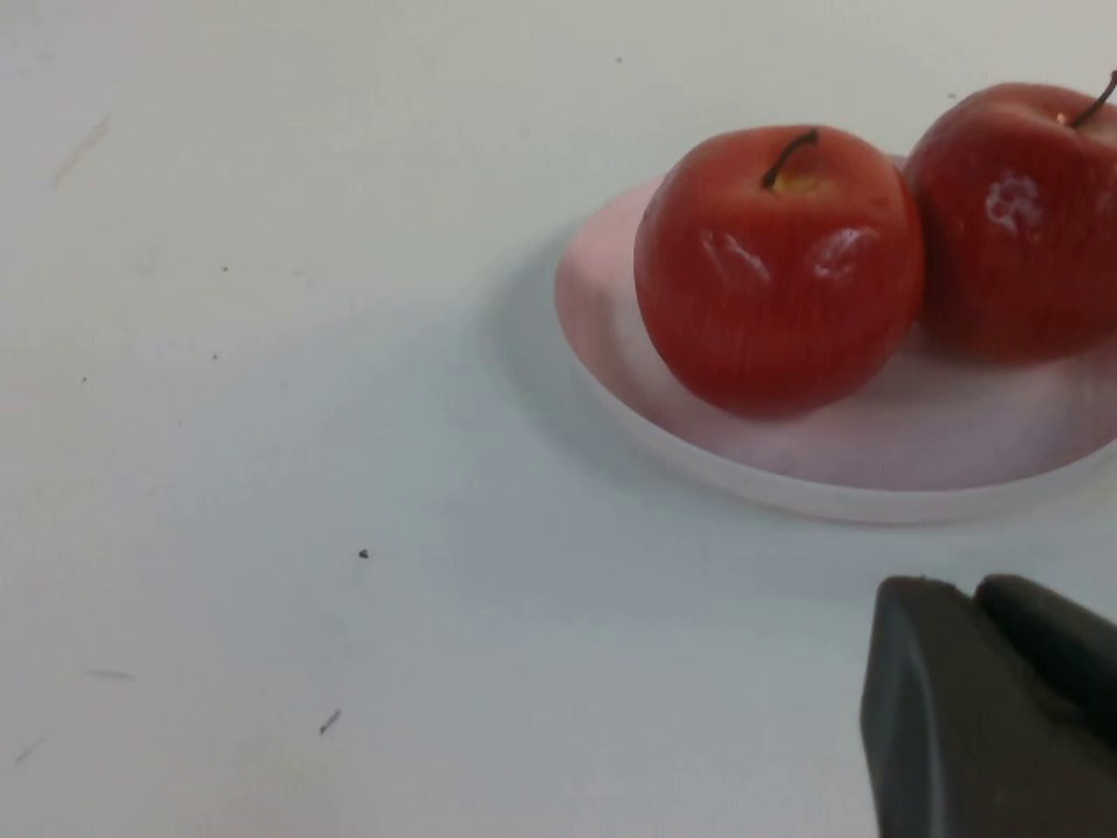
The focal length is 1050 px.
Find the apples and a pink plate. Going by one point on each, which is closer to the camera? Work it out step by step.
Apples: at (775, 264), depth ≈ 26.4 cm
Pink plate: at (822, 480), depth ≈ 29.5 cm
Compare the depths: 26.4 < 29.5
Closer to the camera: apples
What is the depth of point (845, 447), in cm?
30.5
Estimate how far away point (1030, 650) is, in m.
0.095
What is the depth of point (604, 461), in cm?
30.6
